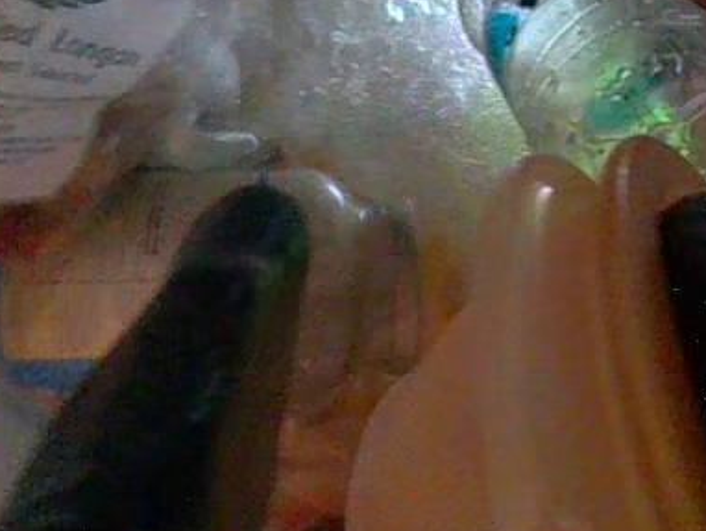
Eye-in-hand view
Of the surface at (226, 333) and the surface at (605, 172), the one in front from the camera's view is the surface at (226, 333).
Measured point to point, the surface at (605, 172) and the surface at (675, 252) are 1.7cm apart.
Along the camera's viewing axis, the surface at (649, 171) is 9.8cm out.
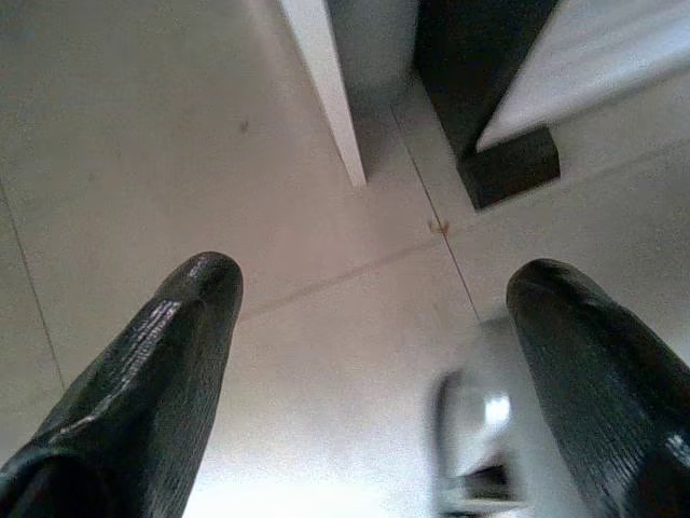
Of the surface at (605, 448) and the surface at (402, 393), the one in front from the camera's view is the surface at (605, 448).
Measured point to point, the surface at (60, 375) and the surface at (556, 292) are 71.4cm apart.
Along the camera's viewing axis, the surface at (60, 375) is 62.3cm out.
